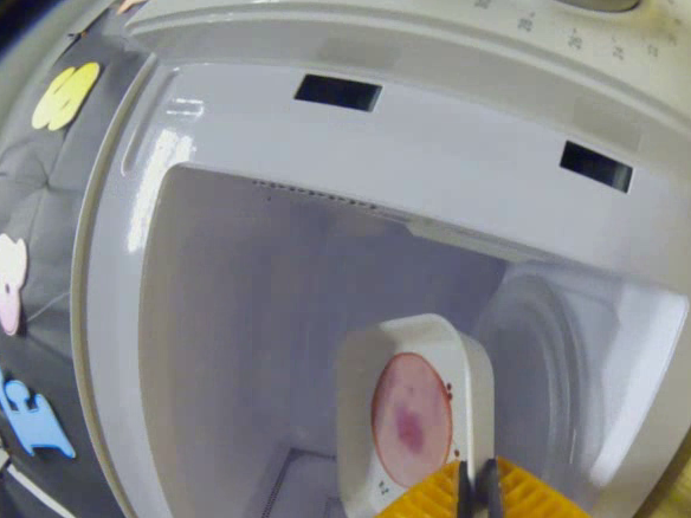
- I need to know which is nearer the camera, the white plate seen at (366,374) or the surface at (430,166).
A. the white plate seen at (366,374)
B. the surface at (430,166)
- B. the surface at (430,166)
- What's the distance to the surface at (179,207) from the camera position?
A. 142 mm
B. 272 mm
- A. 142 mm
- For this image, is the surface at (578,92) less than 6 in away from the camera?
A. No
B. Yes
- B. Yes
